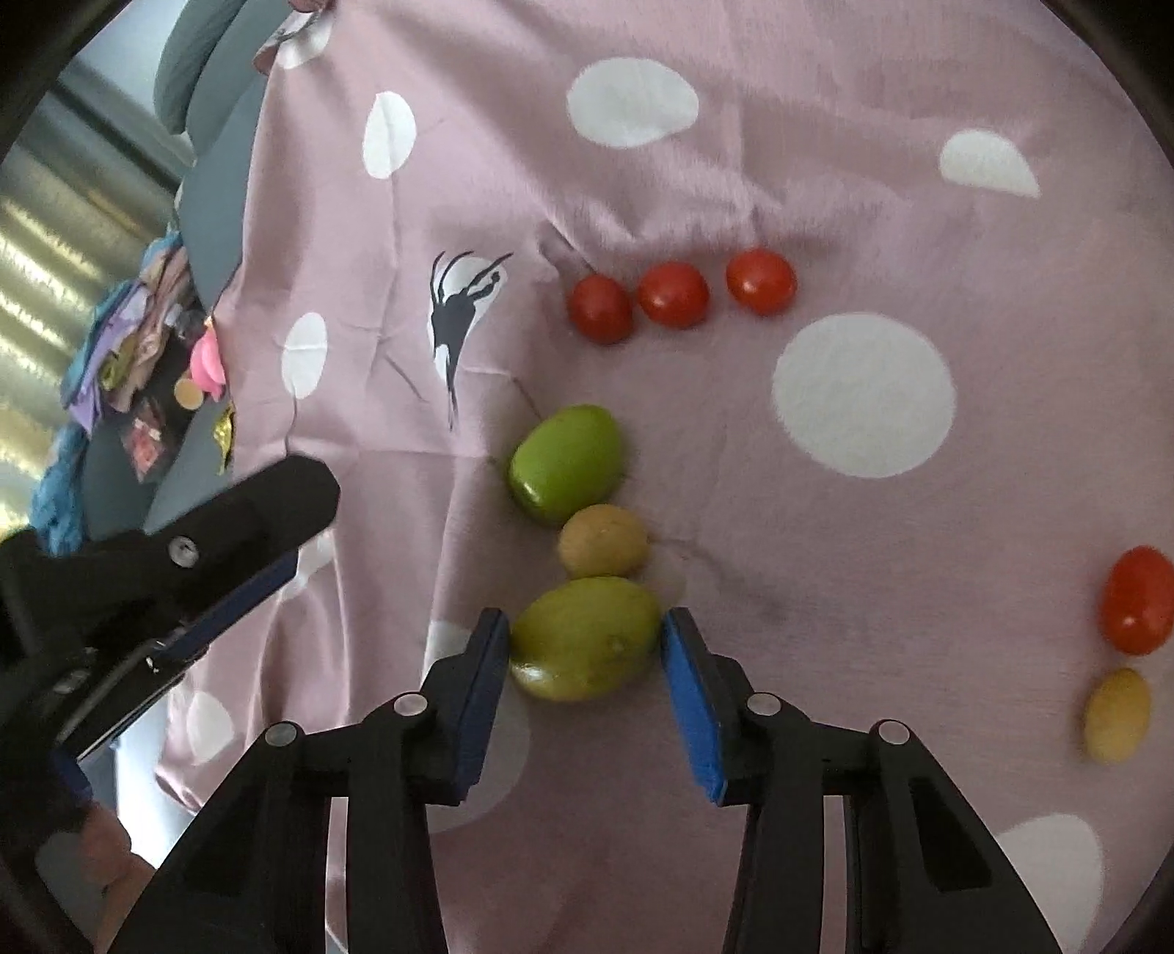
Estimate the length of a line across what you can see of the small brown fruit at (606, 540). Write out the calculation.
Actual size ≈ 2.7 cm
Edges: (557, 542), (650, 539)
Apparent size = √((650 − 557)² + (542 − 539)²) = 93 px
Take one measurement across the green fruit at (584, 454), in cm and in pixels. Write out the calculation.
Actual size ≈ 4.2 cm
Edges: (517, 501), (622, 429)
Apparent size = √((622 − 517)² + (501 − 429)²) = 127 px
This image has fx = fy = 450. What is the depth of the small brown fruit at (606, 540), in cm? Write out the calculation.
Distance from the camera = focal length × actual size ÷ apparent size = 450 × 2.7 ÷ 93 = 13.1 cm
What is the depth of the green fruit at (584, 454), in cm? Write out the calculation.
Distance from the camera = focal length × actual size ÷ apparent size = 450 × 4.2 ÷ 127 = 14.9 cm
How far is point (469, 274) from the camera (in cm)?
19.3
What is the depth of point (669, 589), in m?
0.134
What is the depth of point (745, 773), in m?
0.063
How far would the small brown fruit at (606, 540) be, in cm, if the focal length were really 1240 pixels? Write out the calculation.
Distance from the camera = focal length × actual size ÷ apparent size = 1240 × 2.7 ÷ 93 = 36.0 cm
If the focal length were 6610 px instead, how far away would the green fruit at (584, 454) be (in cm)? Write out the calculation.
Distance from the camera = focal length × actual size ÷ apparent size = 6610 × 4.2 ÷ 127 = 218.6 cm
